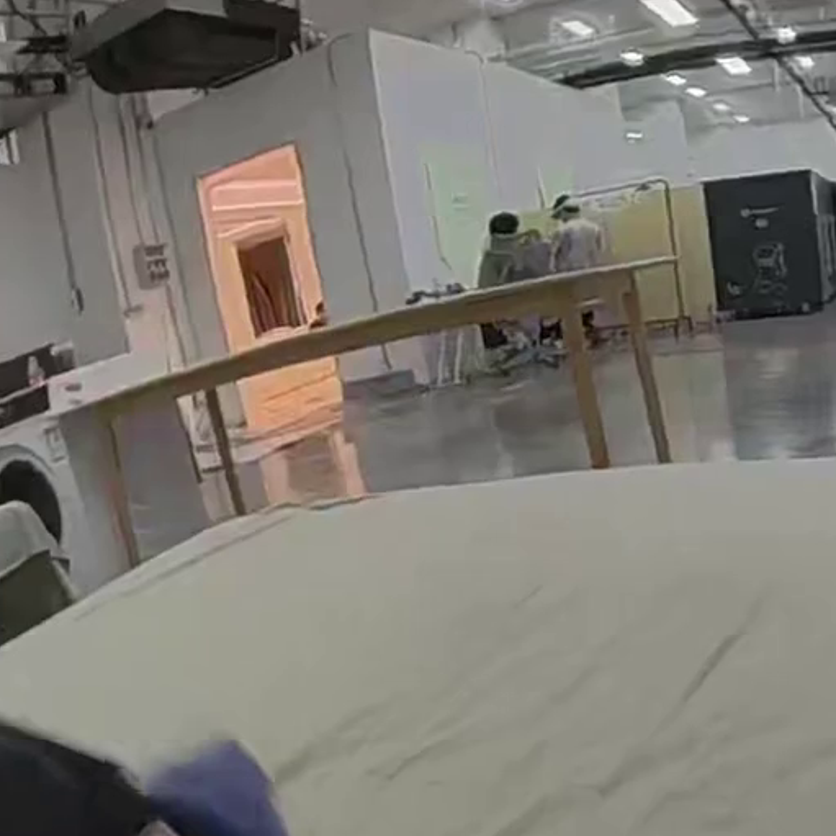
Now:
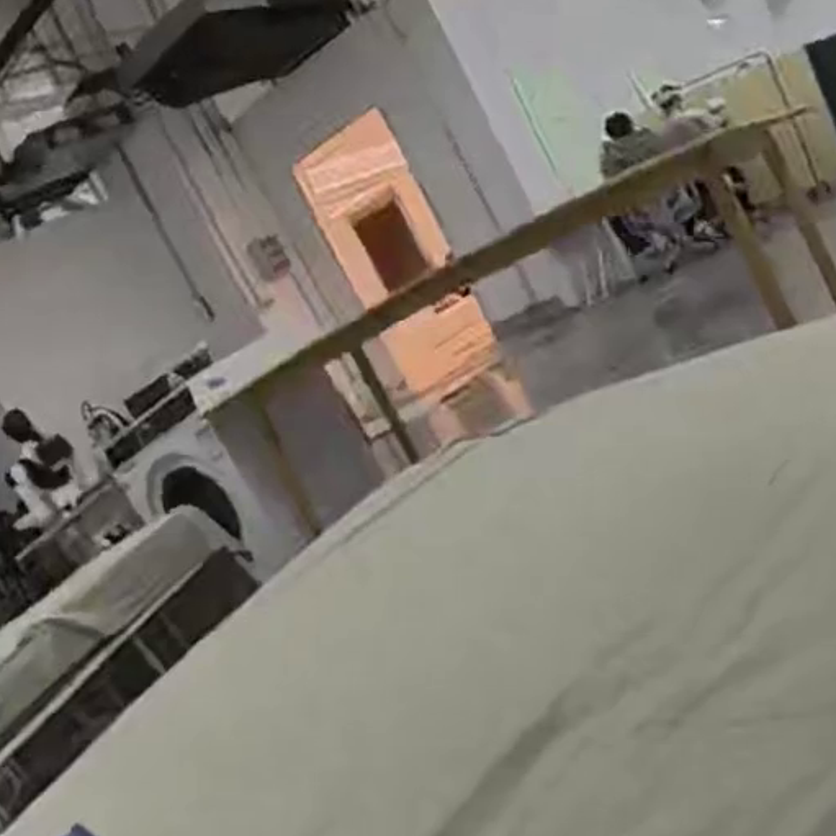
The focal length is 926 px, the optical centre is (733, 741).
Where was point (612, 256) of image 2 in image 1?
[472, 347]
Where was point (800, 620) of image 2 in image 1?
[499, 718]
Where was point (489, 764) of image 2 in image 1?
hidden
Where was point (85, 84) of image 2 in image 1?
[35, 43]
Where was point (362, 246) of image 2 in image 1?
[241, 275]
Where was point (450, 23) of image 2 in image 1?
[383, 81]
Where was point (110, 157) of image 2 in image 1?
[33, 123]
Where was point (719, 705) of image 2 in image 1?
[423, 769]
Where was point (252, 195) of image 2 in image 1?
[152, 199]
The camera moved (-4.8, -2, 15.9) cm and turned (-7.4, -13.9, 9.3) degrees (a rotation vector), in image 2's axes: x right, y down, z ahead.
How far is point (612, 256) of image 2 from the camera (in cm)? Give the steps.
Same point in image 1: (472, 347)
Lens distortion: too large to triangulate
Estimated depth: about 647.9 cm
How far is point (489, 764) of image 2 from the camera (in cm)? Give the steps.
Same point in image 1: hidden, so can't triangulate
Estimated depth: about 47.8 cm
